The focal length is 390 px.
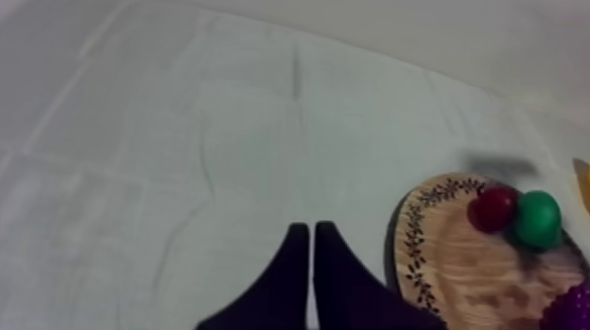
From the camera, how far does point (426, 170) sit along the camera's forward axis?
0.460 meters

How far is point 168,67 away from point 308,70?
0.197 meters

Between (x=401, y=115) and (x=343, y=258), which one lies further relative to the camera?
(x=401, y=115)

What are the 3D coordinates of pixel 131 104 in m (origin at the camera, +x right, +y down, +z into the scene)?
(-0.189, -0.070, 0.419)

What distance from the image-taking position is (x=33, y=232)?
0.284m

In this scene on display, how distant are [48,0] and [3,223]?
1.490ft

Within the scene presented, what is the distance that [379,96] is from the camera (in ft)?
1.819

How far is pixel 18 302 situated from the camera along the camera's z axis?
0.240 m

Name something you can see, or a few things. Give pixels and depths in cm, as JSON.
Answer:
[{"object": "red fruit", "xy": [491, 207], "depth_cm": 37.7}, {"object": "pear", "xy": [540, 219], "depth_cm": 35.5}, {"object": "board", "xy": [453, 277], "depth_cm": 34.0}]

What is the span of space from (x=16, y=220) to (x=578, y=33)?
36.65 inches

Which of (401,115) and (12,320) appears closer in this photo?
(12,320)

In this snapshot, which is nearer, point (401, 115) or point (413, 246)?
point (413, 246)

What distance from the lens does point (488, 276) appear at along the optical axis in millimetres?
348

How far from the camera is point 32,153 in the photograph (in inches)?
13.14

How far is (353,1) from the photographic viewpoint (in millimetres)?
606

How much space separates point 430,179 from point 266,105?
8.44 inches

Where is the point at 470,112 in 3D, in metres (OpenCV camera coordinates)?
(0.293, -0.088, 0.603)

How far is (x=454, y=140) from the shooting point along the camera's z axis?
1.716 ft
